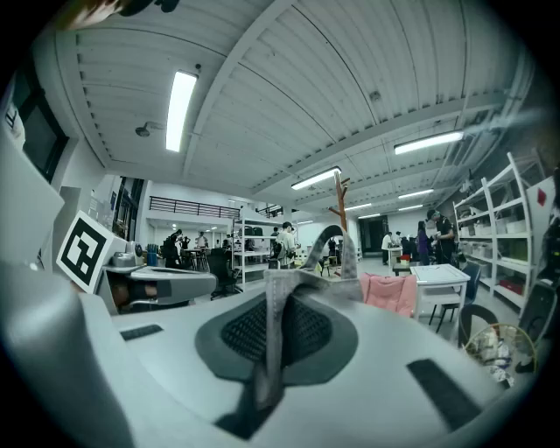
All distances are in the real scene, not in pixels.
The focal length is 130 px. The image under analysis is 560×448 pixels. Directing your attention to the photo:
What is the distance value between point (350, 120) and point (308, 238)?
466.8cm

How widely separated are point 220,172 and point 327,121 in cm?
239.6

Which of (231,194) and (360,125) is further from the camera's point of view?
(231,194)

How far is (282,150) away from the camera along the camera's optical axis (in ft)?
7.174

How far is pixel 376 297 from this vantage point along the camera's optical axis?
42.22 inches

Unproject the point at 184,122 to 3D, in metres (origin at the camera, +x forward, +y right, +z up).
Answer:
(1.010, -1.043, 1.080)

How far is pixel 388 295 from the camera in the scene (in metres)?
0.993

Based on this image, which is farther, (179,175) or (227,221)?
(227,221)

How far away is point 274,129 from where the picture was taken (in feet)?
5.570

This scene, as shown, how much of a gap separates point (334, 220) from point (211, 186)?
15.813 ft

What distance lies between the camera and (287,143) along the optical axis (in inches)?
79.20

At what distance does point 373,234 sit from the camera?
18.449ft

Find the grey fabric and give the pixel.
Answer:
[273,306]

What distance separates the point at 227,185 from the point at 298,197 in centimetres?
246.1

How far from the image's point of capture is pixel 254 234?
10.670 ft

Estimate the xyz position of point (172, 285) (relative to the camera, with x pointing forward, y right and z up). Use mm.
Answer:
(107, -113, -65)

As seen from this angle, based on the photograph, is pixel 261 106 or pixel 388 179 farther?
pixel 388 179

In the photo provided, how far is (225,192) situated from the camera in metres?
3.260
